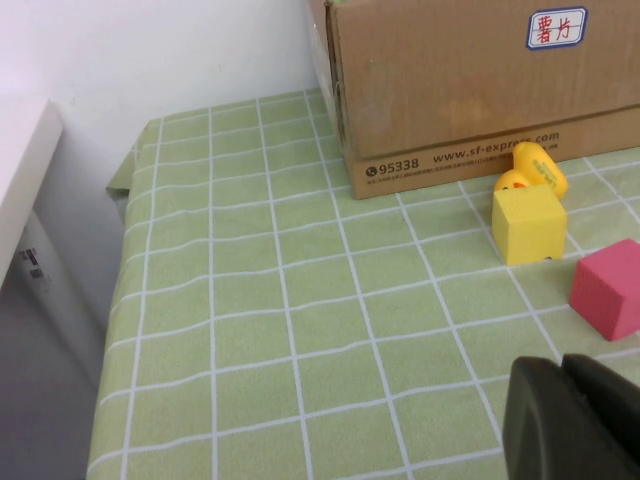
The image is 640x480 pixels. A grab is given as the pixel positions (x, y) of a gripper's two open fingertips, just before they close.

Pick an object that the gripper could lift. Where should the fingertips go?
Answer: [[479, 240], [569, 232]]

